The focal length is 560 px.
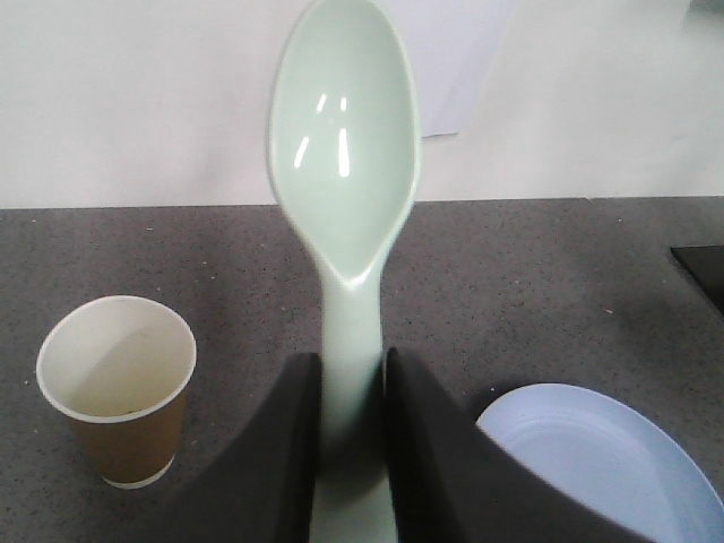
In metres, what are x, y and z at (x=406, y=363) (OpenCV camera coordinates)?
(0.010, 0.022, 0.107)

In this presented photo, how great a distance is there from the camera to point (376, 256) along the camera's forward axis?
0.120 metres

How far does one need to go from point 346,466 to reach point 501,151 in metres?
0.620

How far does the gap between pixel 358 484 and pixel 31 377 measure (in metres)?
0.437

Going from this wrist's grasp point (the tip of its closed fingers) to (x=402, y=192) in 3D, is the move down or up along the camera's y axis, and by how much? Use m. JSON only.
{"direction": "up", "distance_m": 0.043}

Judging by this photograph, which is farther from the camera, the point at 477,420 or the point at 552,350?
the point at 552,350

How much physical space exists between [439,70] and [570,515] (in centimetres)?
54.0

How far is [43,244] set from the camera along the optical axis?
549 millimetres

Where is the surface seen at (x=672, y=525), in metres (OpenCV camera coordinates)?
(0.259, 0.227, 0.457)

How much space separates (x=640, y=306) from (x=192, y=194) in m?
0.525

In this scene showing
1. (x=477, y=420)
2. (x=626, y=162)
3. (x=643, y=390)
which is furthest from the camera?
(x=626, y=162)

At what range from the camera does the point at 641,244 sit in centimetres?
72.7

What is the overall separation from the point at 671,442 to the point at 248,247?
0.436 meters

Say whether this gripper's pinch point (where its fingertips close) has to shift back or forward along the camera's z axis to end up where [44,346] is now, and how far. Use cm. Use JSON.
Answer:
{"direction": "forward", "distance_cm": 21.0}

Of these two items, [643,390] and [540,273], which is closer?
[643,390]

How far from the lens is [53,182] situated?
0.565m

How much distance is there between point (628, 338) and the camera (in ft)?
1.989

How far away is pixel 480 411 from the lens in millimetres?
507

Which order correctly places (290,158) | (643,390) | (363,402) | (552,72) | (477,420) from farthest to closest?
(552,72)
(643,390)
(477,420)
(290,158)
(363,402)

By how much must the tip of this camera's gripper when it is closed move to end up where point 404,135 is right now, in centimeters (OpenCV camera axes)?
(1.2, -5.8, 1.7)

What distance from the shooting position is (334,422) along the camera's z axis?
10.7cm

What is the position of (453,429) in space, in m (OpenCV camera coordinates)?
(0.015, 0.028, 0.085)

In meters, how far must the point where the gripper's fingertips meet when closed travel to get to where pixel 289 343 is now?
0.410

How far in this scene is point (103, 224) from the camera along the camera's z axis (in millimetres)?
581

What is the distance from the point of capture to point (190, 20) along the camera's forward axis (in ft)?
1.581

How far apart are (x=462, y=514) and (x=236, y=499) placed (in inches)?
1.03

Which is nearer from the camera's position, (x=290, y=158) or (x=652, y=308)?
(x=290, y=158)
